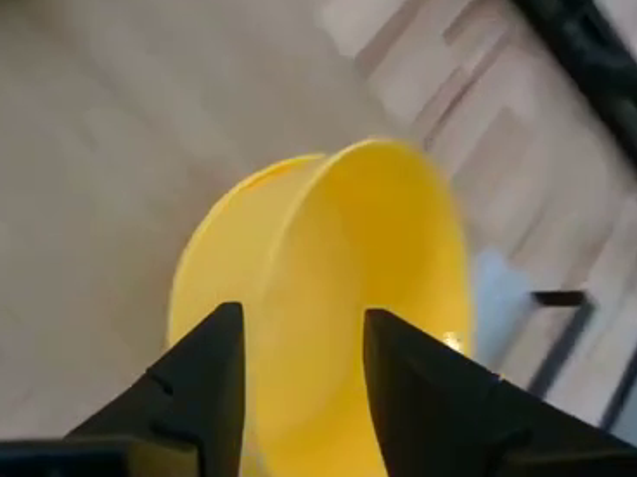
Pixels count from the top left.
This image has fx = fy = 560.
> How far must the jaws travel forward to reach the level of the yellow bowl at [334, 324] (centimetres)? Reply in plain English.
Around 10.5 centimeters forward.
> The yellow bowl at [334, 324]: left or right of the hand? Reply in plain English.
For the yellow bowl at [334, 324], it's right.
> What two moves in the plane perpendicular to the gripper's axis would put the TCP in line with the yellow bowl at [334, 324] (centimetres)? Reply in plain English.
The gripper should go 1.9 centimeters right and 5.7 centimeters down.
